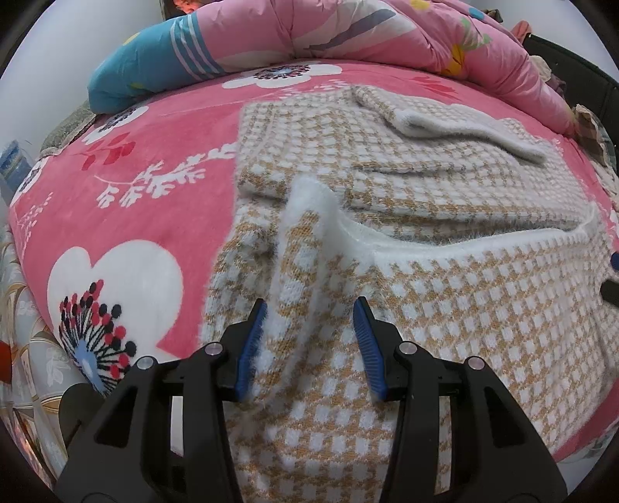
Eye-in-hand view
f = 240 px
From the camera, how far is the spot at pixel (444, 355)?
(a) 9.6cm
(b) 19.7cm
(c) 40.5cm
(a)

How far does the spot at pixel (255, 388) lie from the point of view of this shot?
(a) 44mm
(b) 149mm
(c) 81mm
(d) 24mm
(c)

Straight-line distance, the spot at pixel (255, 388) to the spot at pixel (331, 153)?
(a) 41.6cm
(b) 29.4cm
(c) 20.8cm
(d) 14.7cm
(d)

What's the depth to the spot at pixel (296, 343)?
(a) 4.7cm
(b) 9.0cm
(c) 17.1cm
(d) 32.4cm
(b)

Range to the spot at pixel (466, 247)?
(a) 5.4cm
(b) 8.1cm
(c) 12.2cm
(c)

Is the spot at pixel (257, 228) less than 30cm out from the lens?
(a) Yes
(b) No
(a)

